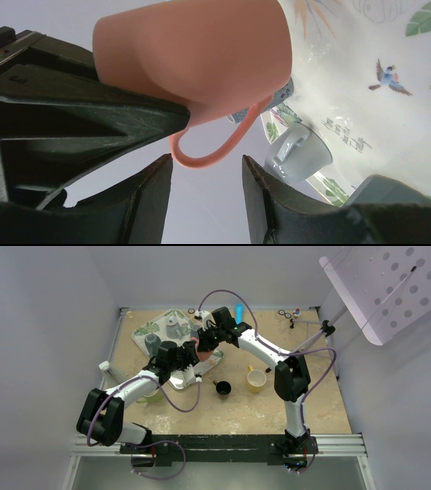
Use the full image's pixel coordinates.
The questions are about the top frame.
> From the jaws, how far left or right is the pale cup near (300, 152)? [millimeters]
Should be 124 mm right.
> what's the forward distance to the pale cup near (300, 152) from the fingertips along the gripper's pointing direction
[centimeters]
Still 9.5 cm.
